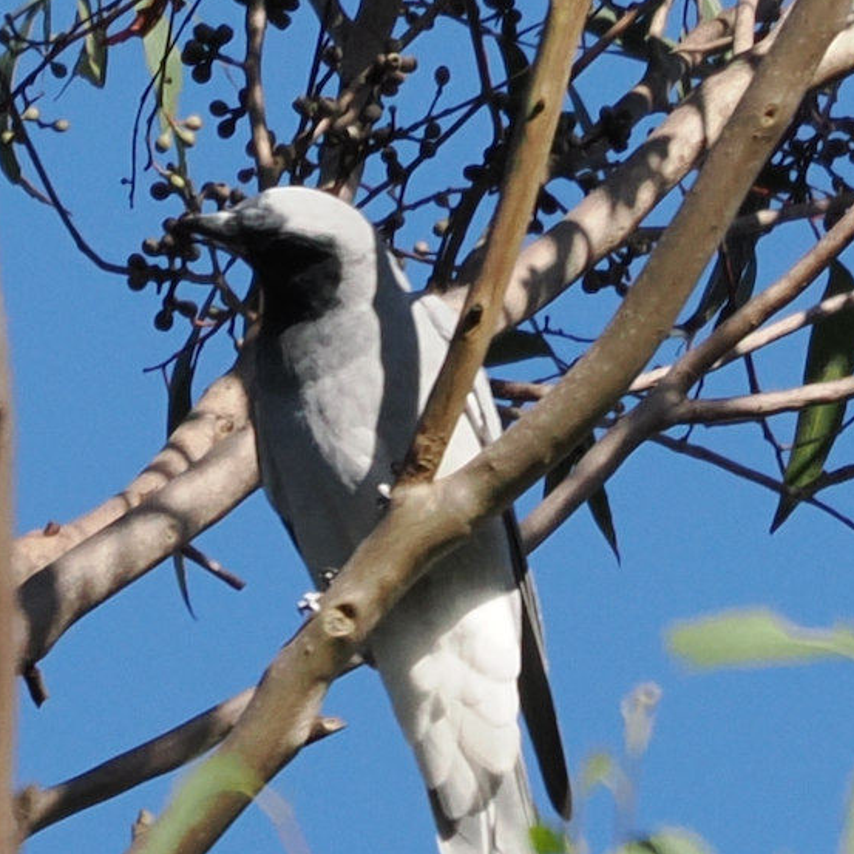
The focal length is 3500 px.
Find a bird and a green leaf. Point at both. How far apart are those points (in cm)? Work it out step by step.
Bird: pixel (337, 498), depth ≈ 141.0 cm
Green leaf: pixel (823, 368), depth ≈ 145.8 cm
Difference in the image plane ≈ 20.9 cm
Depth difference = 145.8 − 141.0 = 4.8 cm
Distance = √(difference in the image plane² + depth difference²) = √(20.9² + 4.8²) = 21.4 cm
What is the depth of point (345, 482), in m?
1.41
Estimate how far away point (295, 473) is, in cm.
140.2
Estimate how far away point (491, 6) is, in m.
1.38
